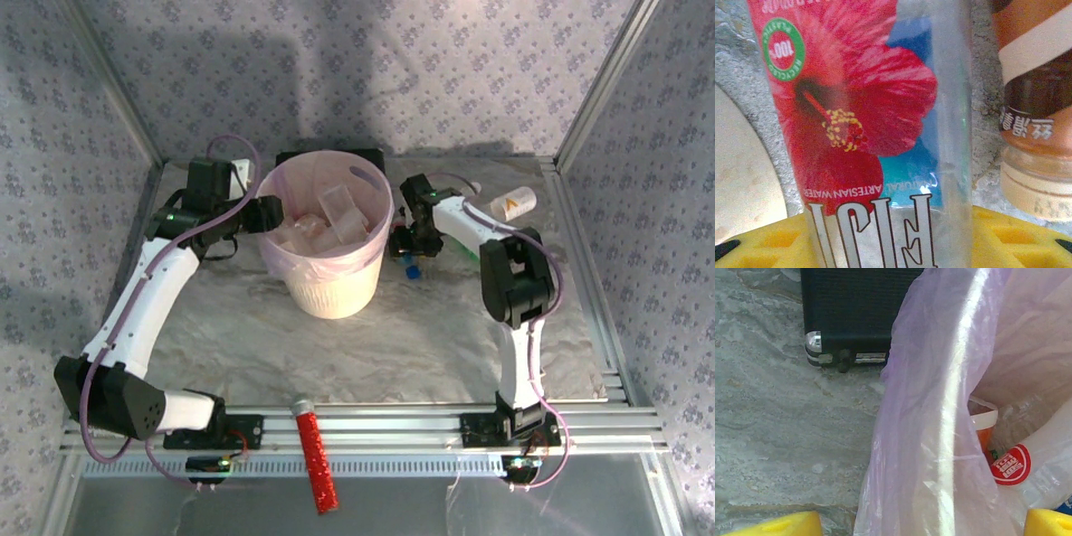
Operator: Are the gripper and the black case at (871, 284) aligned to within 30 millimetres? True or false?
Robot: False
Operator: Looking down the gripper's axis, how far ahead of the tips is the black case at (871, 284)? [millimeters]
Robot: Approx. 296 millimetres
